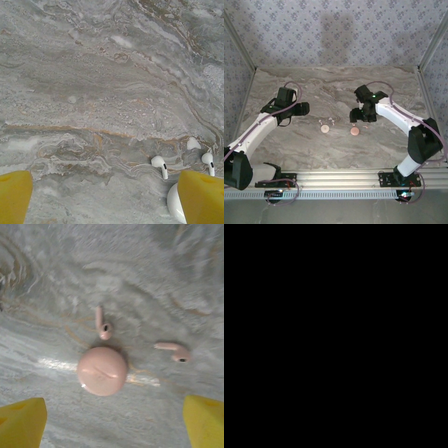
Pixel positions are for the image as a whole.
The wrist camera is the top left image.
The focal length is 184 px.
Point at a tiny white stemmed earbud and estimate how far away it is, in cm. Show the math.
Position in the image: (159, 164)
Edge pixels: (153, 157), (167, 172)
Size in pixels = √((167 - 153)² + (172 - 157)²) = 21 px
True size ≈ 2.7 cm
Depth = focal length × true size / size in pixels = 184 × 2.7 / 21 = 23.7 cm
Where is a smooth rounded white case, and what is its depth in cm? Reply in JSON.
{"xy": [173, 203], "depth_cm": 22.1}
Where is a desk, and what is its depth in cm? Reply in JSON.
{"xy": [67, 93], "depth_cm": 24.1}
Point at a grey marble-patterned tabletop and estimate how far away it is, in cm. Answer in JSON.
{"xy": [90, 84], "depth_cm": 24.9}
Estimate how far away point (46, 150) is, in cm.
22.4
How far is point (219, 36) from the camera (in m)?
0.302
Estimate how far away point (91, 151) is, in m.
0.233
